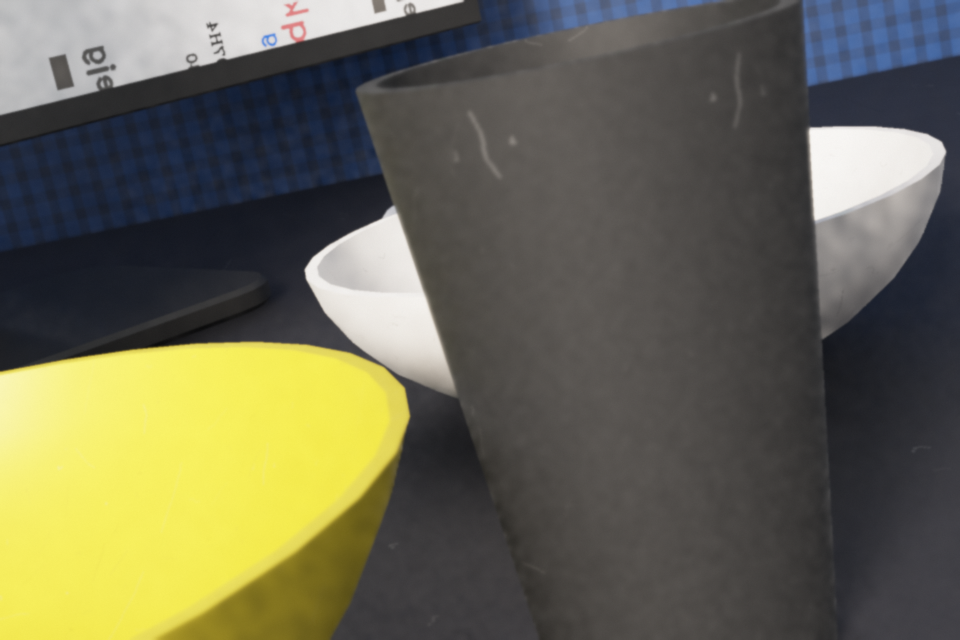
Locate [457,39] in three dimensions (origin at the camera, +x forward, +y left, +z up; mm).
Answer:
(877, 13, 159)

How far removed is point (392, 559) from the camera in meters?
0.316

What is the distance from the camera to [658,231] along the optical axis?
204 mm

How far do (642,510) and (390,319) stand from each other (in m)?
0.142

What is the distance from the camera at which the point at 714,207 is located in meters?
0.206

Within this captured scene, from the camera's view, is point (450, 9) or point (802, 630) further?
point (450, 9)

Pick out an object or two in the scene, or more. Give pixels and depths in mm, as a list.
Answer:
- cup (632, 312): 208 mm

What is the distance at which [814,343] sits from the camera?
0.227m

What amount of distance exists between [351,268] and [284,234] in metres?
0.333

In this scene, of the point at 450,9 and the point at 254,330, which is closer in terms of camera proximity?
the point at 254,330

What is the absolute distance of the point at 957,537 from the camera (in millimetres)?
271

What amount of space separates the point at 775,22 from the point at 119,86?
1.531 ft

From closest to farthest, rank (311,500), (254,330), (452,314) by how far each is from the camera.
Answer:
(452,314), (311,500), (254,330)

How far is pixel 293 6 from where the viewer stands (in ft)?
2.240

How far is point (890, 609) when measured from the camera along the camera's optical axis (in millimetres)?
250

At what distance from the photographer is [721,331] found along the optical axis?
0.693ft

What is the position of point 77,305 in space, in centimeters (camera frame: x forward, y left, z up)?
(62.0, 16.1, 0.6)

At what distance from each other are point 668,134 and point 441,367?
0.530 feet
